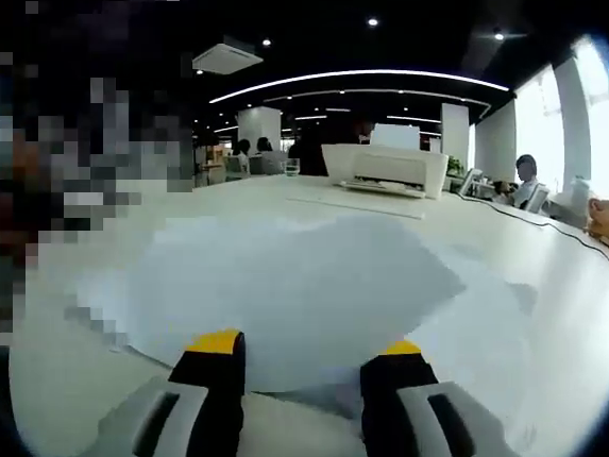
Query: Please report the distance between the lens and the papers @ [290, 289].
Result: 17.3 centimetres
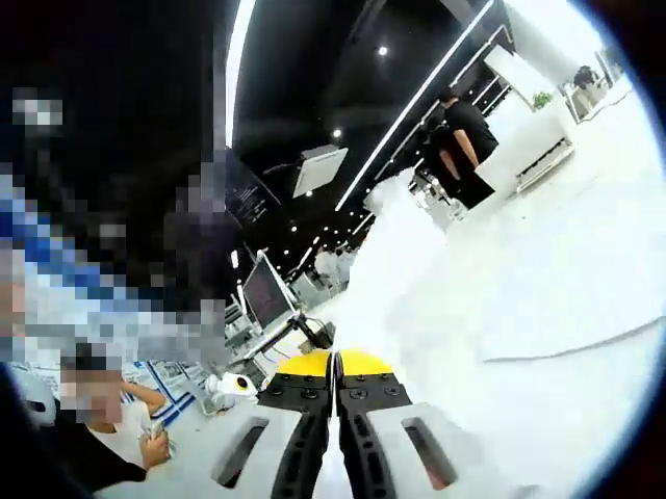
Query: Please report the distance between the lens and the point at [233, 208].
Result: 78.1 centimetres
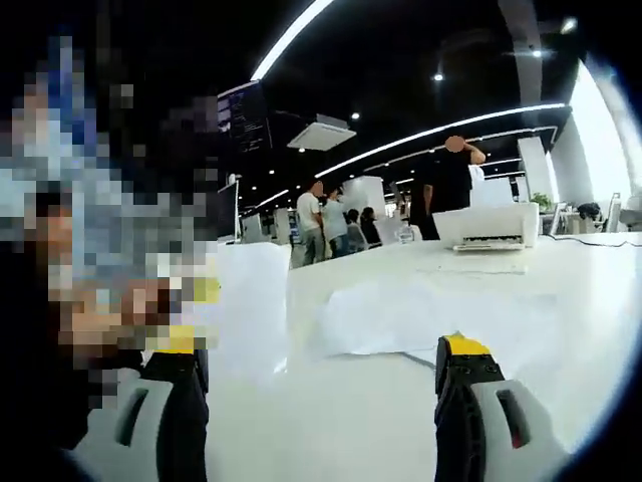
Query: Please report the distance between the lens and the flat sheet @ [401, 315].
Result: 28.0 centimetres
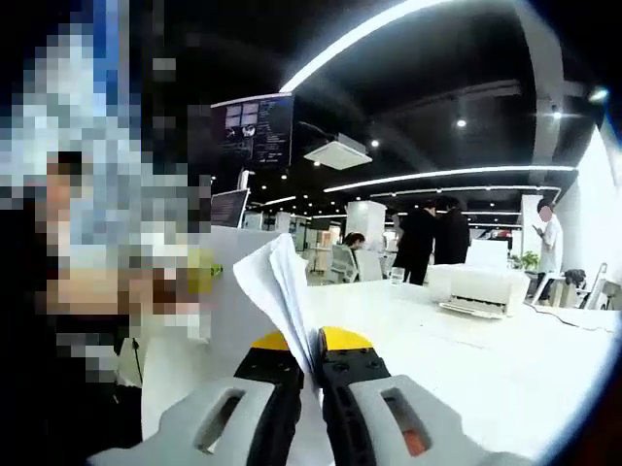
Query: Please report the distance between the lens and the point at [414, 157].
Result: 351.7 centimetres
